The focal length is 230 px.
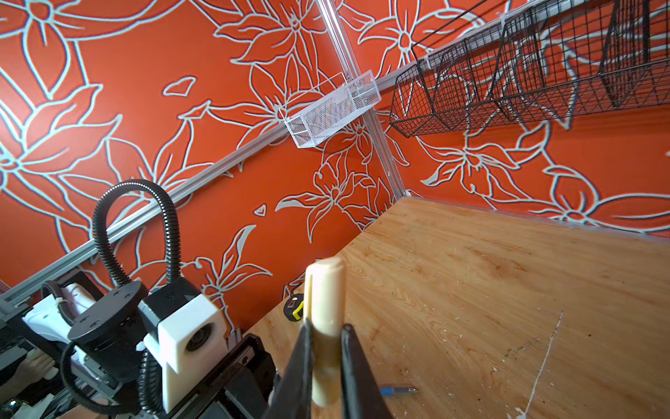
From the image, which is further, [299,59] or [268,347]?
[299,59]

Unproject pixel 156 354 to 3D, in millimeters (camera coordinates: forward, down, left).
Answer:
(155, 95, 113)

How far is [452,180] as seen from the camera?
0.711 metres

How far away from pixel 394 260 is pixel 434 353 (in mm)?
256

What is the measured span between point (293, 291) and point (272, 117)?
515 millimetres

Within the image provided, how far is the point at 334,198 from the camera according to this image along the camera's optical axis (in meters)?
0.836

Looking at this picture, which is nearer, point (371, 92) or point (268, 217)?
point (371, 92)

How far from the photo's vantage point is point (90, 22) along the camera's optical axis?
51.6 centimetres

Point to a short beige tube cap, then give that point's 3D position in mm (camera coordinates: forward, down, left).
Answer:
[325, 290], at (82, 29, 1)

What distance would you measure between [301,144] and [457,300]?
542 mm

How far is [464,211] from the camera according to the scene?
0.670m

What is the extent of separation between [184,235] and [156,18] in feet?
1.658

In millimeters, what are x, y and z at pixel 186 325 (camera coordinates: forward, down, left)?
(144, 71, 86)

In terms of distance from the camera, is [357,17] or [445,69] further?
[357,17]

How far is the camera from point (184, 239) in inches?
25.47

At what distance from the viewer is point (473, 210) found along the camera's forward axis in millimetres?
655

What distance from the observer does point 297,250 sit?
2.616 feet

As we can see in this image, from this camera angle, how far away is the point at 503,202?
0.612 m
